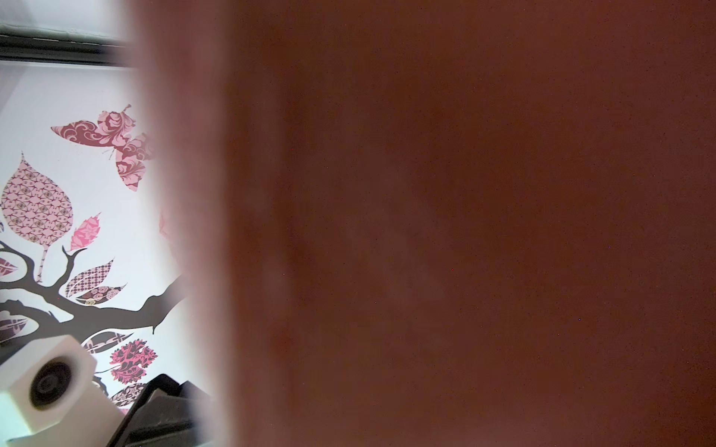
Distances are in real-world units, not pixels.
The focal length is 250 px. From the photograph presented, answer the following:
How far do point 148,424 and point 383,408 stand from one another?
0.164m

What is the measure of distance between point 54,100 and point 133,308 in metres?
0.437

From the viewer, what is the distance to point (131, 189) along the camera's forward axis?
1.897 feet

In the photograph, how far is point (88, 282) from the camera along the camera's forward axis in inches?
20.84

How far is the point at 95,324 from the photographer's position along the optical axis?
532mm

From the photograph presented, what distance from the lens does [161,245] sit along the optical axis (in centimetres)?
60.4

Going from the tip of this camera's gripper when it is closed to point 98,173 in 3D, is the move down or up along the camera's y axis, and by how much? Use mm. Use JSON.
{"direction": "up", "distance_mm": 139}

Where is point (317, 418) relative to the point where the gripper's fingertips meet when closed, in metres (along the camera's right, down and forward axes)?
(-0.017, 0.019, -0.001)

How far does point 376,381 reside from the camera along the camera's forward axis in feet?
0.287

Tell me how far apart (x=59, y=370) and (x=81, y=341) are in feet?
1.908

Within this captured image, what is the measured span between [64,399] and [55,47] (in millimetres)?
706

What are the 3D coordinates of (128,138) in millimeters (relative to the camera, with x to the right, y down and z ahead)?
(-514, -169, 580)

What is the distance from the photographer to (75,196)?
1.725ft

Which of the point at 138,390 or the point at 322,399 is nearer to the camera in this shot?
the point at 322,399

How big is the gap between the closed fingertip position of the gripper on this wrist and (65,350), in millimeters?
165

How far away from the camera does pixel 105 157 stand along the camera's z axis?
556mm

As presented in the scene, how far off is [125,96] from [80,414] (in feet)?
2.215

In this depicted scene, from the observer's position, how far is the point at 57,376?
0.429 ft

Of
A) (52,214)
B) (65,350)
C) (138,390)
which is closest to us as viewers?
(65,350)

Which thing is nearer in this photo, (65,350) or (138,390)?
(65,350)

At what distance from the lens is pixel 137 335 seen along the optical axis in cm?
56.8

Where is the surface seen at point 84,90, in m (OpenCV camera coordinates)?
(-0.576, -0.256, 0.542)

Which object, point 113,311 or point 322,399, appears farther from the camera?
point 113,311

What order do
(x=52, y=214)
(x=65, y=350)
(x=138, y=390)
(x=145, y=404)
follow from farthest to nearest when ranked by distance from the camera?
(x=138, y=390) → (x=52, y=214) → (x=145, y=404) → (x=65, y=350)

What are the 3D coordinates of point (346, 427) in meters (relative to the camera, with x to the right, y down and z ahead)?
(-0.001, 0.066, 0.084)

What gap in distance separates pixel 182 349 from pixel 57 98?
1.889 feet
